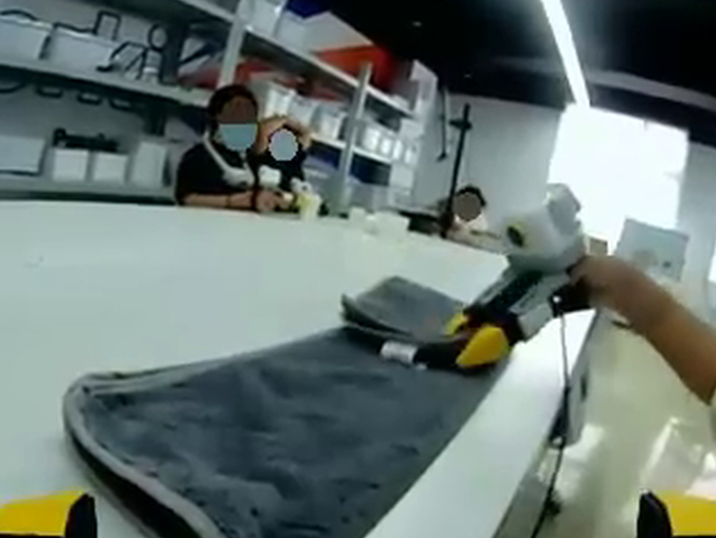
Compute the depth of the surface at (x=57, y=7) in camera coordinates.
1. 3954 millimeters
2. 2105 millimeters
2.
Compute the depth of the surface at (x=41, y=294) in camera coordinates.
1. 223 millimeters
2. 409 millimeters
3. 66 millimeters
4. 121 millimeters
2.
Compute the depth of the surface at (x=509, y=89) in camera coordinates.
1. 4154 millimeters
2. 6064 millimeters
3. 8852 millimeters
2.
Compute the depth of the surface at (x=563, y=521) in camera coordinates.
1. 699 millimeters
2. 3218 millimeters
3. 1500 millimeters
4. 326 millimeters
3.
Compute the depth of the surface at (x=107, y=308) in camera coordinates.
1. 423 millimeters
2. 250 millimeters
1.
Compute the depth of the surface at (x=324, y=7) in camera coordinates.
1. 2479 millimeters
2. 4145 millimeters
2.
